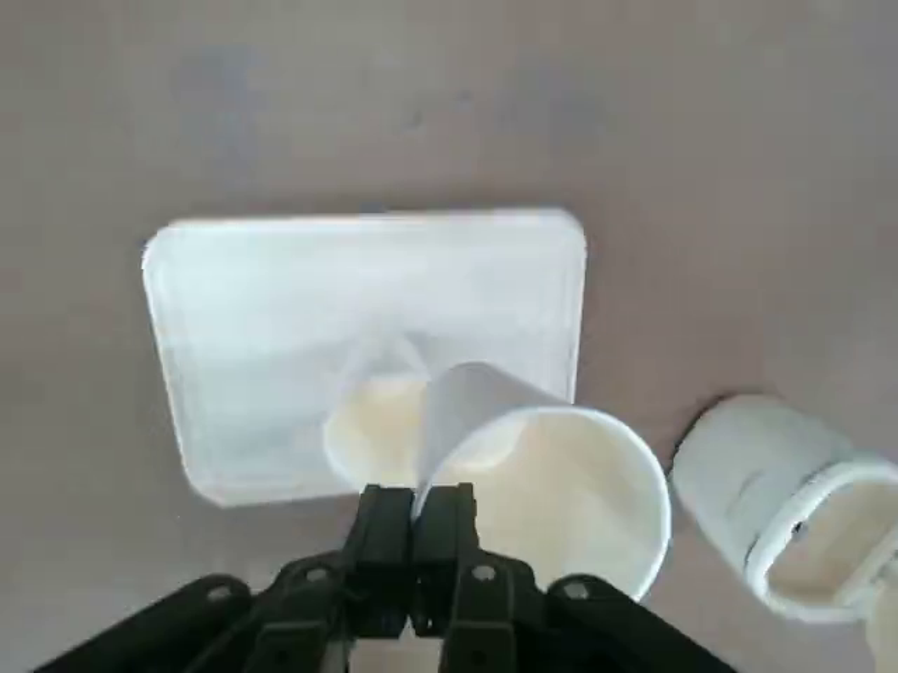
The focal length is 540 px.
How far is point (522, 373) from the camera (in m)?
0.433
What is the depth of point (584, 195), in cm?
39.3
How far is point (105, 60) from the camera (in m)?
0.316
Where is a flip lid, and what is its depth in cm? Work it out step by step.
Position in the image: (786, 505)
Edge pixels: (744, 582), (831, 428)
Apparent size = sqrt((831 - 744)^2 + (582 - 428)^2) = 177 px
Actual size ≈ 13.2 cm
Depth = focal length * actual size / apparent size = 540 * 13.2 / 177 = 40.3 cm
